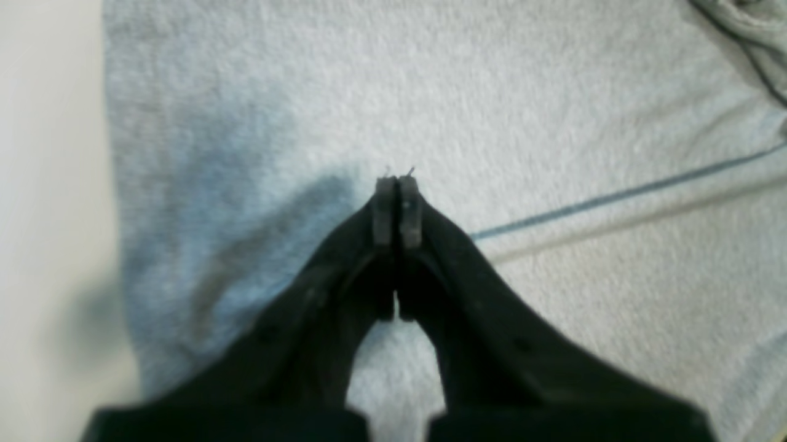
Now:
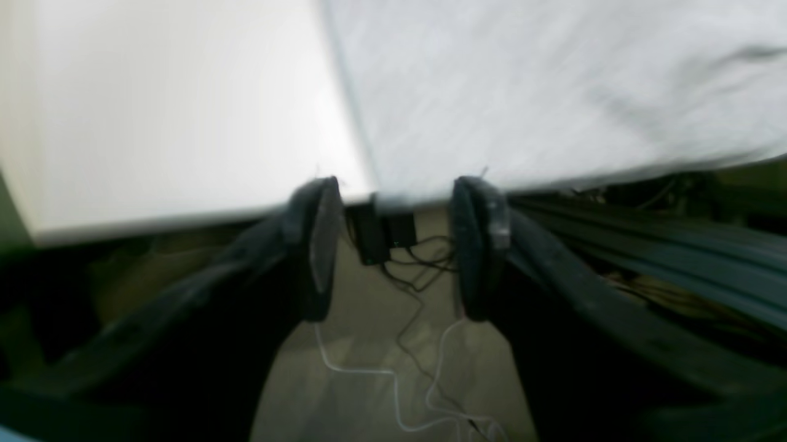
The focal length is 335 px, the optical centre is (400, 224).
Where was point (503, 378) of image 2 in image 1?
out of view
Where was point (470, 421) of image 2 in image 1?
out of view
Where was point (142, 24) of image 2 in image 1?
out of view
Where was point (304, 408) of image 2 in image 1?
out of view
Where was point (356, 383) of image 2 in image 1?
out of view
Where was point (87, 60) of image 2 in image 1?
out of view
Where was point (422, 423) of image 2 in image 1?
out of view
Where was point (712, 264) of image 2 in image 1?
out of view
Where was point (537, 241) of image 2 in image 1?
on the gripper
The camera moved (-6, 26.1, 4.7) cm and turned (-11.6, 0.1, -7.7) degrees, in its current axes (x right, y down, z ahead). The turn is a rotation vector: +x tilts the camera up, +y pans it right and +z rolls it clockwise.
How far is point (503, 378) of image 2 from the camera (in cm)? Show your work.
Same point in image 1: out of view, so can't triangulate
Estimated depth ≈ 106.3 cm
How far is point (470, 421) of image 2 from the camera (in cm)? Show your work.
Same point in image 1: out of view, so can't triangulate
Estimated depth ≈ 106.5 cm
